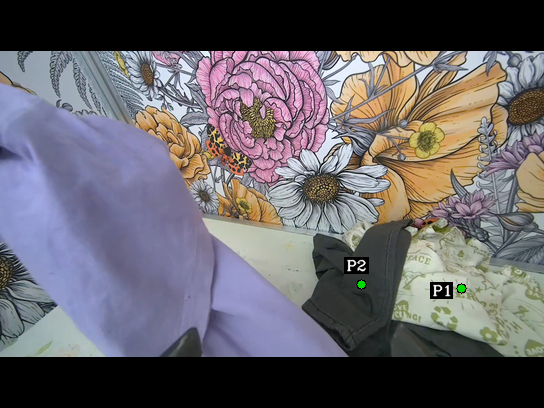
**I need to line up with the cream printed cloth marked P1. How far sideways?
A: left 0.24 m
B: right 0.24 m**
B

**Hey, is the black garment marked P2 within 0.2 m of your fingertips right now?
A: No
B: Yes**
A

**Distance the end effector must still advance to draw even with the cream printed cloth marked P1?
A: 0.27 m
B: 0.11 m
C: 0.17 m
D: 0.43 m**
C

